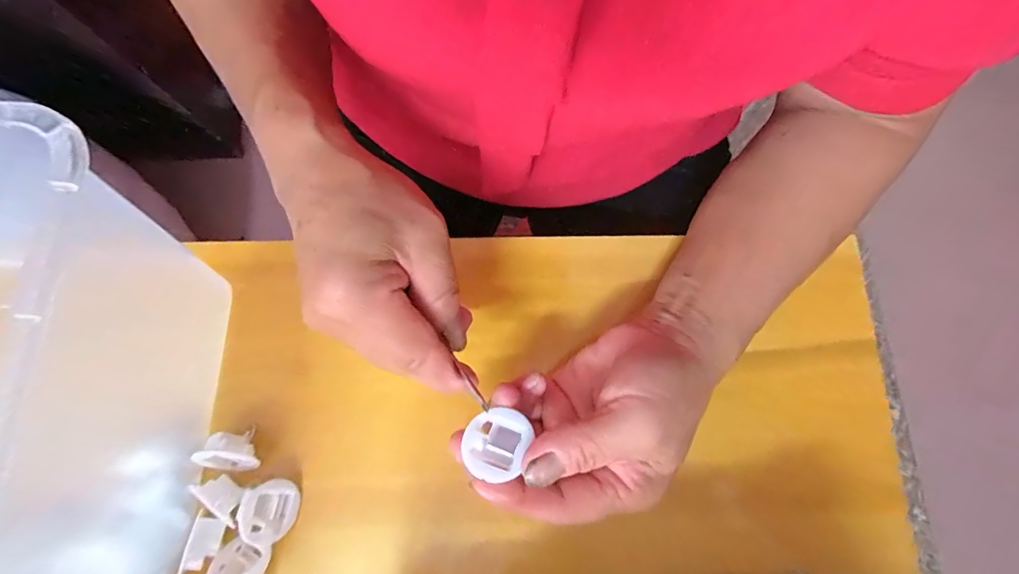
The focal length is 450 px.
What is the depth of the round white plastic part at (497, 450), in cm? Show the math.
Edge pixels: (497, 406), (497, 484)
True size ≈ 3.6 cm
Apparent size = 484 - 406 = 78 px
Depth = focal length * true size / apparent size = 450 * 3.6 / 78 = 20.8 cm
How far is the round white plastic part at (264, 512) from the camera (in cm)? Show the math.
Edge pixels: (268, 480), (268, 546)
True size ≈ 3.7 cm
Apparent size = 546 - 480 = 66 px
Depth = focal length * true size / apparent size = 450 * 3.7 / 66 = 25.2 cm
